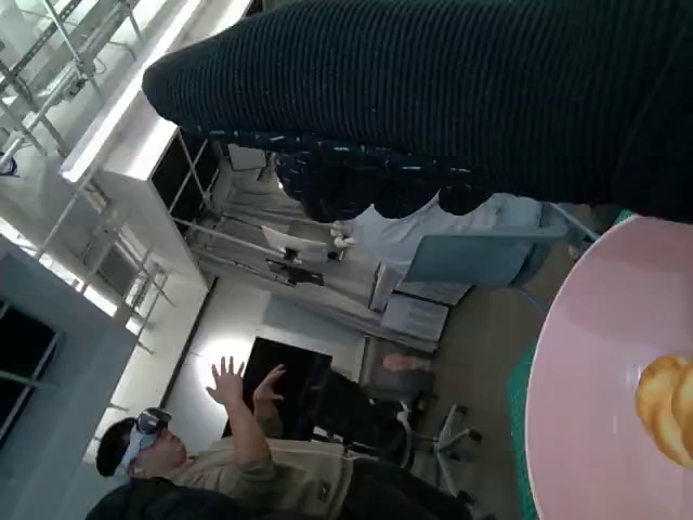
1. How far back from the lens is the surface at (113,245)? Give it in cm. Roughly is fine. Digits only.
340
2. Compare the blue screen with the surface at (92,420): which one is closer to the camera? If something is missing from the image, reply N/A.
N/A
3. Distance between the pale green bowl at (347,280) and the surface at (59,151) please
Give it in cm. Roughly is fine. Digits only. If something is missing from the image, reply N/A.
N/A
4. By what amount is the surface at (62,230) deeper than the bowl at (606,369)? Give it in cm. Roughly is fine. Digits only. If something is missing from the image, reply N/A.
255
